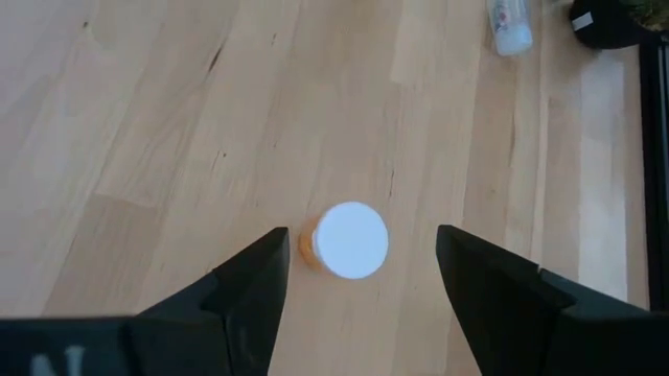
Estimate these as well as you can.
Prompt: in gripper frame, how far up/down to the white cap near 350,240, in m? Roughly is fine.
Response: Shift 0.05 meters down.

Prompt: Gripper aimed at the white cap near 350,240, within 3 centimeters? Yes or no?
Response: No

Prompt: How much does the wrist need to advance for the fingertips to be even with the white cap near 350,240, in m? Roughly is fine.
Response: Something like 0.08 meters.

